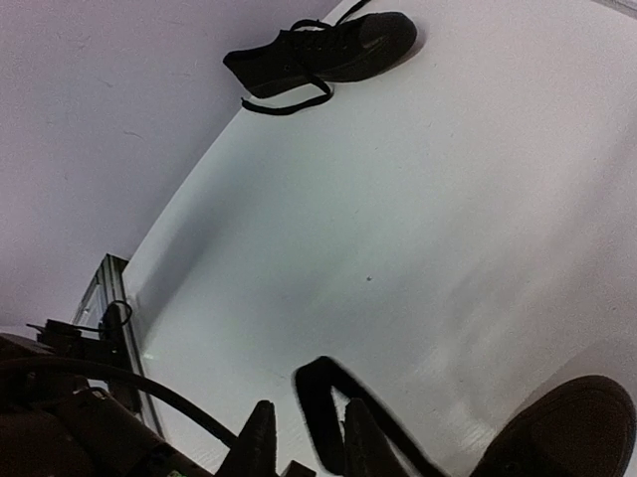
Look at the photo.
- Wrist image vertical direction from the gripper axis for the shoe @ (352, 50): Up
- distance camera to the shoe @ (352, 50): 32.4 centimetres
- side offset from the jaws to the shoe @ (352, 50): Right: 4.2 centimetres
